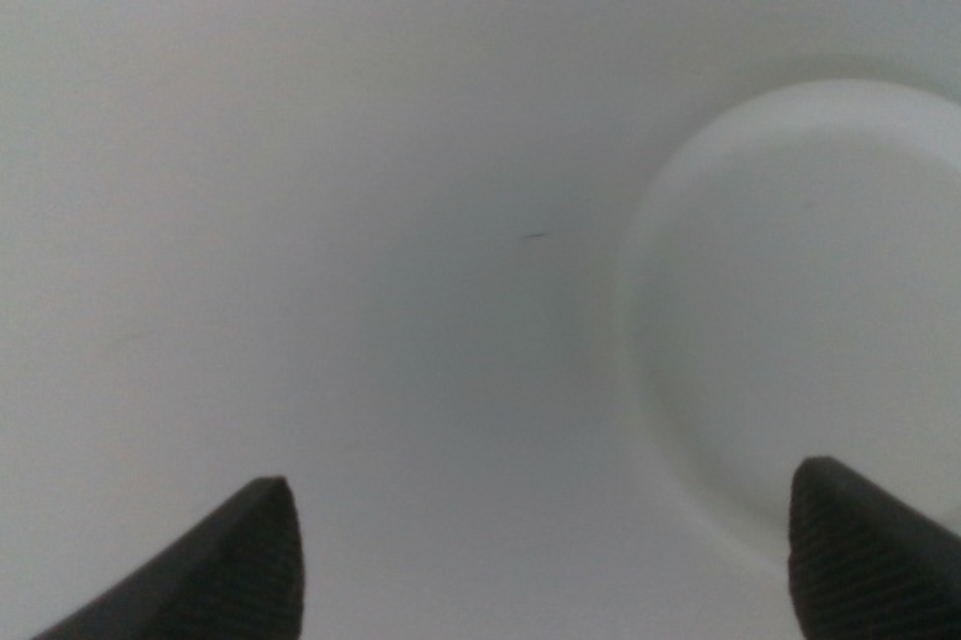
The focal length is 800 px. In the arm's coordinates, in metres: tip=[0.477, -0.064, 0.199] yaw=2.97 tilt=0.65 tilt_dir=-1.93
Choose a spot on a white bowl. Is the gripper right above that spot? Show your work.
White bowl: pixel (846, 320)
Going straight down, the gripper lands at: (473, 539)
Gap right in the picture: about 0.143 m
Gap up in the picture: about 0.079 m
Picture right, in the arm's axes = (cos(yaw), sin(yaw)) = (cos(2.97), sin(2.97)) = (-0.985, 0.171)
Picture up, in the arm's axes = (-sin(yaw), cos(yaw)) = (-0.171, -0.985)
Move = gap right * picture right + gap up * picture up = 0.143 * (-0.985, 0.171) + 0.079 * (-0.171, -0.985) = (-0.154, -0.053) m
Goal = tip + move = (0.477, -0.064) + (-0.154, -0.053) = (0.323, -0.117) m
Distance to move = sqrt((-0.154)^2 + (-0.053)^2) = 0.163 m
Lined up (within 0.02 m)? 0.163 >= 0.02, so no
